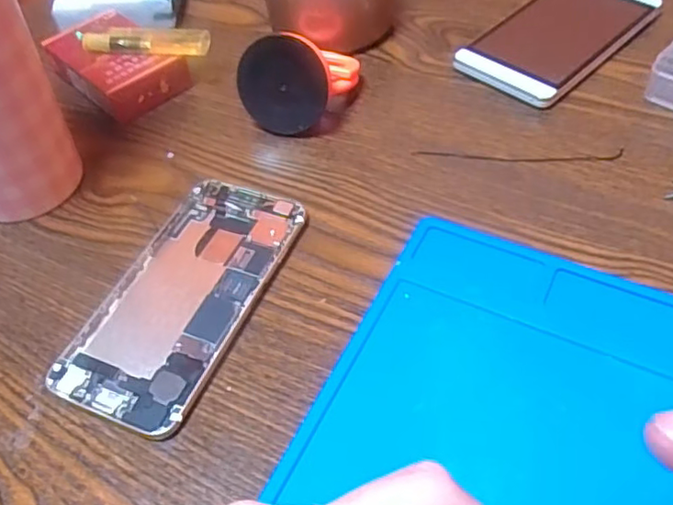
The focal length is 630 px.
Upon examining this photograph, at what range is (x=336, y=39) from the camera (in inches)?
16.47

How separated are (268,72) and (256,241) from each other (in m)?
0.11

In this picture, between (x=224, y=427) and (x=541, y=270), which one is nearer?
(x=224, y=427)

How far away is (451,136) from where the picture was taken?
1.198 ft

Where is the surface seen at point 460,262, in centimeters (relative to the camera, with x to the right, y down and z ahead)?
(6.0, 0.5, 30.3)

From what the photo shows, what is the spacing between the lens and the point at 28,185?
32.7 cm

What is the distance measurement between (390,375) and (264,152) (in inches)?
6.36

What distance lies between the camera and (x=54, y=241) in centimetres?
33.2

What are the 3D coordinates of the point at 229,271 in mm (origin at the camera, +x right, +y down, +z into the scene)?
(-51, 9, 305)

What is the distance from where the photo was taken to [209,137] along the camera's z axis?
380 mm

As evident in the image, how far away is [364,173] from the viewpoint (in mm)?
350

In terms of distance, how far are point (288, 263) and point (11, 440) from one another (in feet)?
0.46

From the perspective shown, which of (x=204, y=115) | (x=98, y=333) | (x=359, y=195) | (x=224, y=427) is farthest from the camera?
(x=204, y=115)

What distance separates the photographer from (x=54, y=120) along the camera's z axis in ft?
1.07

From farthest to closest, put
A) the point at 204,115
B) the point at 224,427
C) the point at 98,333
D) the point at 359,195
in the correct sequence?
the point at 204,115 → the point at 359,195 → the point at 98,333 → the point at 224,427

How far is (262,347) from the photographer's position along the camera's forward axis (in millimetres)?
282

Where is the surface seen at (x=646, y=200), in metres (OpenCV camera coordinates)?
(0.159, -0.027, 0.324)

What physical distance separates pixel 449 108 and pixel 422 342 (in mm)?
168

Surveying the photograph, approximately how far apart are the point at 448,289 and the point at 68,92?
290mm

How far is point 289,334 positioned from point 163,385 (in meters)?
0.06

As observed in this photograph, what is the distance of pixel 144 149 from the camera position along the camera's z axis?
0.37 meters

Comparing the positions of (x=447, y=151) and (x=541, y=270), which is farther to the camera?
(x=447, y=151)

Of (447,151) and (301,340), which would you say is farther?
(447,151)
